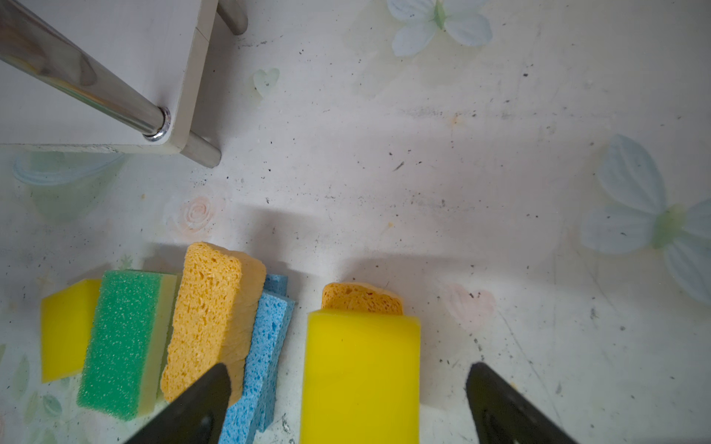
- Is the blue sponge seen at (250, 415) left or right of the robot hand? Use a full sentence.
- To reach the blue sponge seen at (250, 415), the hand has to go left.
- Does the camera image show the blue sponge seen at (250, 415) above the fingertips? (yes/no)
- No.
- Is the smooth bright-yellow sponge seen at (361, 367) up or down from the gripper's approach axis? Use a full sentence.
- In the gripper's frame, the vertical direction toward the smooth bright-yellow sponge seen at (361, 367) is down.
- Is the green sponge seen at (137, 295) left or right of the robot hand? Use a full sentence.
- To reach the green sponge seen at (137, 295), the hand has to go left.
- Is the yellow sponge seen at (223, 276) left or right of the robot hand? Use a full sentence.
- To reach the yellow sponge seen at (223, 276), the hand has to go left.
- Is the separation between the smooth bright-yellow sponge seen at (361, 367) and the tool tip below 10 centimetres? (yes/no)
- yes
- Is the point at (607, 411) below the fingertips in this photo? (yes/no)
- Yes.
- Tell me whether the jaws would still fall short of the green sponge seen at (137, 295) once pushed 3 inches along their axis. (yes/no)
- yes
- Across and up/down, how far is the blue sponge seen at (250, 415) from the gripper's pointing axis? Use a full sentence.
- The sideways and vertical offset from the gripper's axis to the blue sponge seen at (250, 415) is 75 millimetres left and 116 millimetres down.
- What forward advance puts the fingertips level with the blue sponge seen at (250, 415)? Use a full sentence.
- In the pointing direction, the distance still to close between the jaws and the blue sponge seen at (250, 415) is 53 millimetres.
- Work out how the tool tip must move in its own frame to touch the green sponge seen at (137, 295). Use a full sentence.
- The fingertips will meet the green sponge seen at (137, 295) after a gripper-frame move of 190 millimetres left, 59 millimetres down and 119 millimetres forward.
